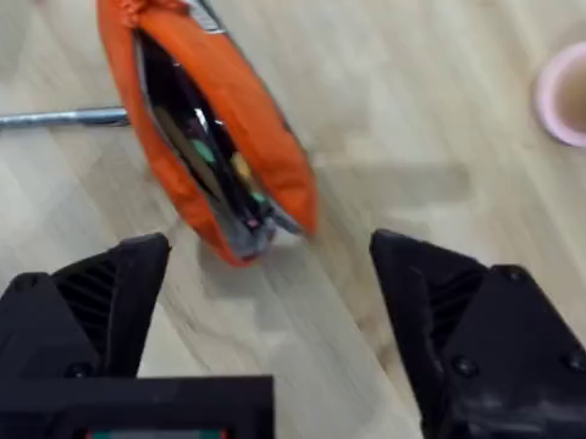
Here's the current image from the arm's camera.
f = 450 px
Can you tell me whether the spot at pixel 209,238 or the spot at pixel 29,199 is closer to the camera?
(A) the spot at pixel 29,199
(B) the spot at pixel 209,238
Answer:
B
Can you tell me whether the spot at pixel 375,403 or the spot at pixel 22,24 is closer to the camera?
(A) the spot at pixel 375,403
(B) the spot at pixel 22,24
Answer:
B
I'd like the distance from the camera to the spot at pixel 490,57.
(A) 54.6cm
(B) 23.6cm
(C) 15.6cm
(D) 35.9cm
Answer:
D
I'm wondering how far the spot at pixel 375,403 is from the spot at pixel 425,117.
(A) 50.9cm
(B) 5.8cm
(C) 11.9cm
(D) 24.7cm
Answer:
D
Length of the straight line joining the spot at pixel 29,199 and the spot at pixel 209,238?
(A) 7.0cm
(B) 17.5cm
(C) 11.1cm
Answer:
B
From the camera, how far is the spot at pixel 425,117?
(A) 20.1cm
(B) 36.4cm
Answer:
B
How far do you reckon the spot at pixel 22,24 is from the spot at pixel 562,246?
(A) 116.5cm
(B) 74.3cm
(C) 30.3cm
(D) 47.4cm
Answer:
D
